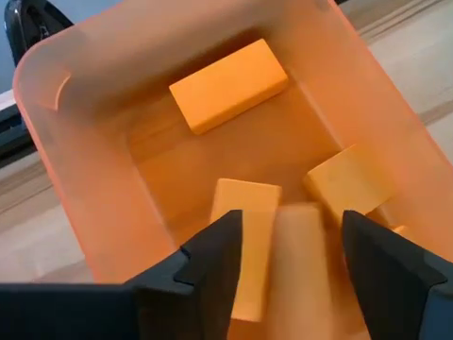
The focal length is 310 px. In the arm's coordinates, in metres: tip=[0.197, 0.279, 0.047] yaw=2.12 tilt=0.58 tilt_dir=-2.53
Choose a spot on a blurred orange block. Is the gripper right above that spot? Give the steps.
Blurred orange block: at (297, 274)
Going straight down, the gripper lands at: (294, 229)
Offset right in the picture ≈ 0.001 m
Offset up in the picture ≈ -0.018 m
Picture right, in the arm's axes = (cos(yaw), sin(yaw)) = (cos(2.12), sin(2.12)) = (-0.522, 0.853)
Picture up, in the arm's axes = (-sin(yaw), cos(yaw)) = (-0.853, -0.522)
Move = offset right × picture right + offset up × picture up = 0.001 × (-0.522, 0.853) + (-0.018) × (-0.853, -0.522) = (0.015, 0.010) m
Goal = tip + move = (0.197, 0.279) + (0.015, 0.010) = (0.212, 0.289) m
Distance to move = √(0.015² + 0.010²) = 0.018 m
Lined up (within 0.02 m)? 0.018 < 0.02, so yes
